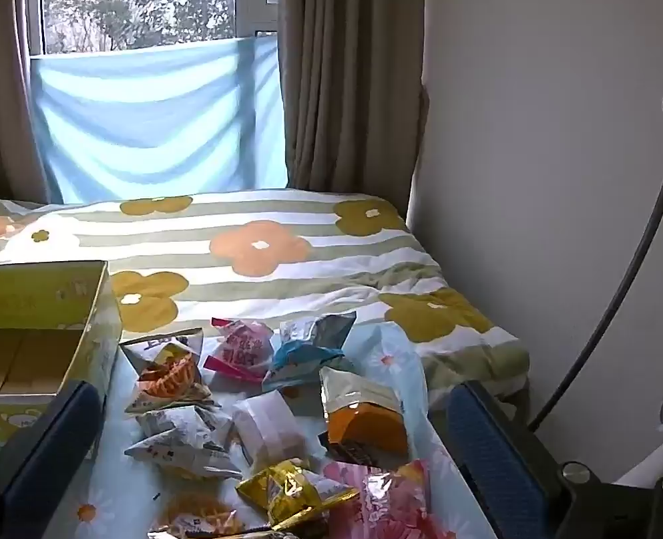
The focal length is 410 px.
Tell me the distance from the viewpoint to the spot at pixel 370,250. Tell me briefly.
Answer:
The spot at pixel 370,250 sits 1.213 metres from the camera.
Which is closer to the camera if you compare the spot at pixel 252,287 and the spot at pixel 344,196? Use a full sentence.
Answer:
In this photo, of the spot at pixel 252,287 and the spot at pixel 344,196, the one closer to the camera is the spot at pixel 252,287.
depth of the spot at pixel 377,292
Use a full sentence.
Answer:
Along the camera's viewing axis, the spot at pixel 377,292 is 1.045 metres out.
please estimate depth for the spot at pixel 339,479
Use a full sentence.
Answer:
The spot at pixel 339,479 has a depth from the camera of 0.378 metres.
What's the camera depth reading for the spot at pixel 58,308? Use a full sentence.
Answer:
The spot at pixel 58,308 has a depth from the camera of 0.531 metres.
how about the spot at pixel 428,104, is it farther than 4 metres from the camera
Reply YES or NO.
Answer:
NO
Give me the direct distance from the spot at pixel 377,292 to the spot at pixel 344,196. Use a full sentence.
Answer:
Measured point to point, the spot at pixel 377,292 and the spot at pixel 344,196 are 0.586 metres apart.
